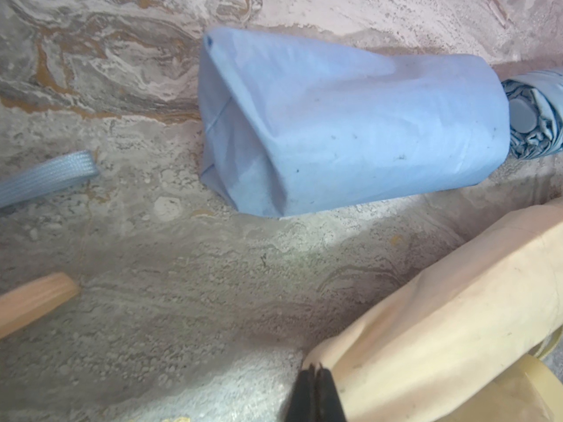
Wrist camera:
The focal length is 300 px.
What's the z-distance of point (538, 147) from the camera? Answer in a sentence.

That's 0.171m.

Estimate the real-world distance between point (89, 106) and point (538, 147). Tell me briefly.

Around 0.242m, point to point.

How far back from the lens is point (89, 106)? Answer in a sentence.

I'd say 0.129m.

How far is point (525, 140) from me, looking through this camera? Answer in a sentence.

The depth is 0.174m.

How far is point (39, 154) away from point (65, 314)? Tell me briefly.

About 0.057m, straight-line.

